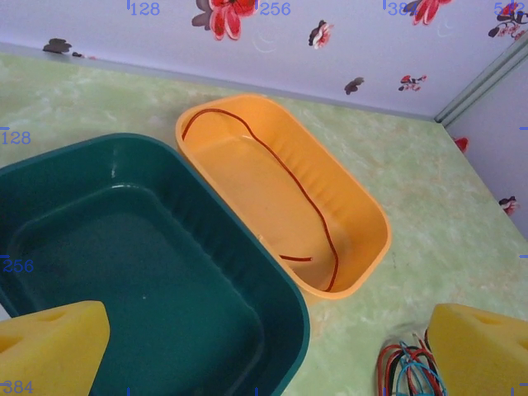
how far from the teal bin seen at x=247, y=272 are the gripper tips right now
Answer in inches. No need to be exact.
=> About 8in
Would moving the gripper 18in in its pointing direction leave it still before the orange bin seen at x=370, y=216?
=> No
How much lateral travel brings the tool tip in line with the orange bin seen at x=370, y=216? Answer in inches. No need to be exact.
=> Right 5in
